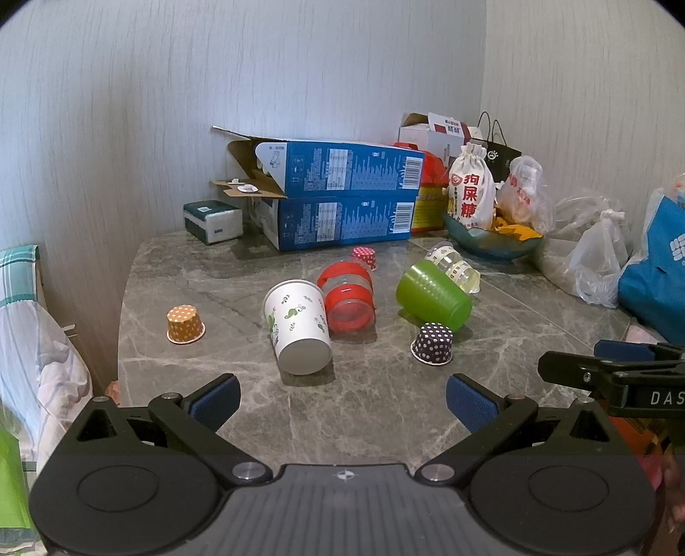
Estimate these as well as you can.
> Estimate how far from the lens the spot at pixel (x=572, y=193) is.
The camera sees the spot at pixel (x=572, y=193) at a depth of 59.7 centimetres.
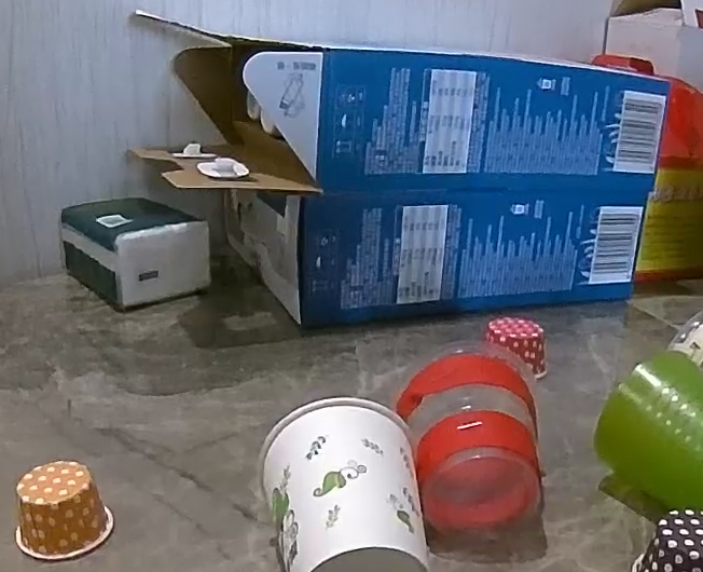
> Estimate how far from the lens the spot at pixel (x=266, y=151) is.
The camera sees the spot at pixel (x=266, y=151) at a depth of 65.2 centimetres.
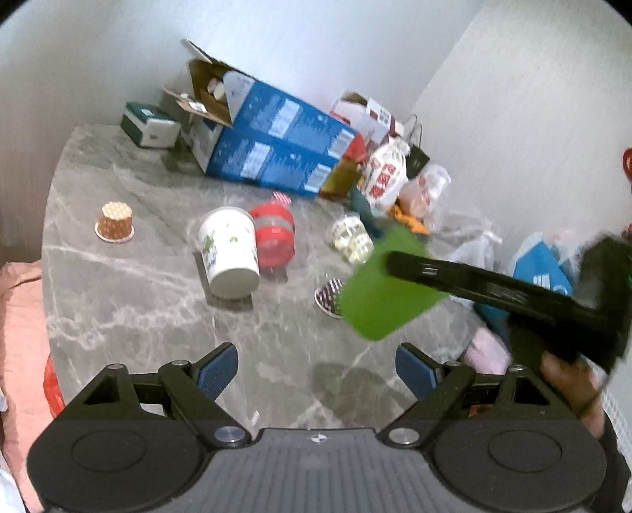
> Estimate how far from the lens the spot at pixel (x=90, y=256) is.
The camera sees the spot at pixel (x=90, y=256) at a depth of 23.1 centimetres.
